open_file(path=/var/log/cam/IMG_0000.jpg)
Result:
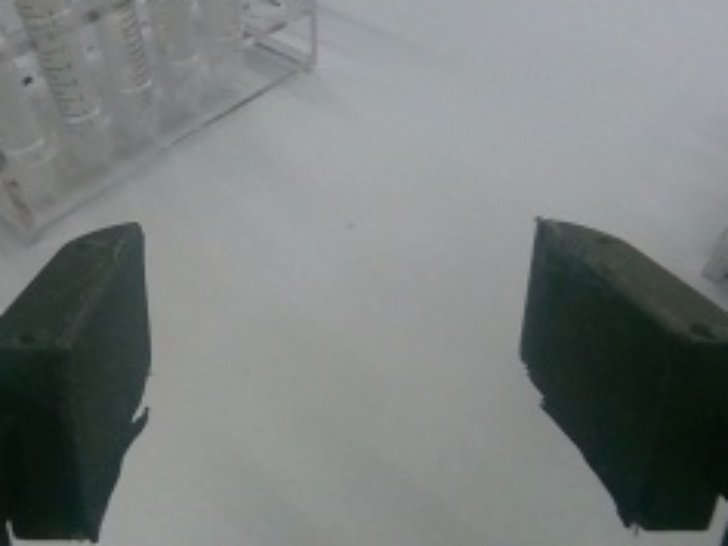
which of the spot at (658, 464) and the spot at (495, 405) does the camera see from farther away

the spot at (495, 405)

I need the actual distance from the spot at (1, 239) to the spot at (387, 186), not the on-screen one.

around 14.4 cm

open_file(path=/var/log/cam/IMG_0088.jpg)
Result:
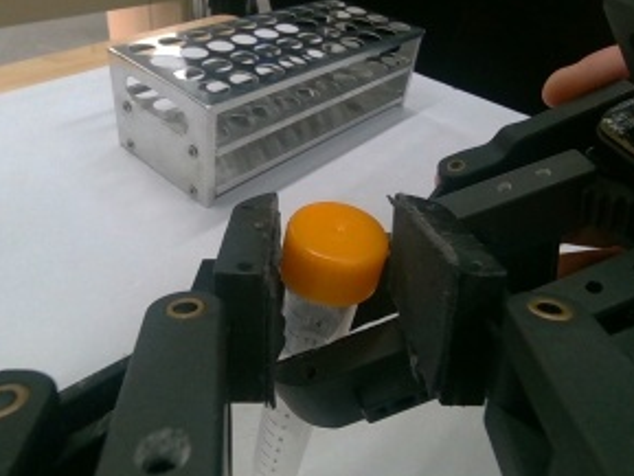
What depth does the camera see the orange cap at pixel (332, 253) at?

around 9.6 cm

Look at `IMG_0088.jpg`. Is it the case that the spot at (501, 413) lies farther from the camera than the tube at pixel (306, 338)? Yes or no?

no

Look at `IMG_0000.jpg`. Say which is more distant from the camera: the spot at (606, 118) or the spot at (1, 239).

the spot at (606, 118)

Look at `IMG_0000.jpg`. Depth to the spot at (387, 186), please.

around 25.7 cm

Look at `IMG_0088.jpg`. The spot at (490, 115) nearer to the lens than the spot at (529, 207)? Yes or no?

no

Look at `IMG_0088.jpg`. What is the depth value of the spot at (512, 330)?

around 6.8 cm

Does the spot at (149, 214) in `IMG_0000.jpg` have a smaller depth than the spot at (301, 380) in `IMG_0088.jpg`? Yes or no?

no

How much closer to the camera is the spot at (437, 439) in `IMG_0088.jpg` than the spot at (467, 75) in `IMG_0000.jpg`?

9.8 cm

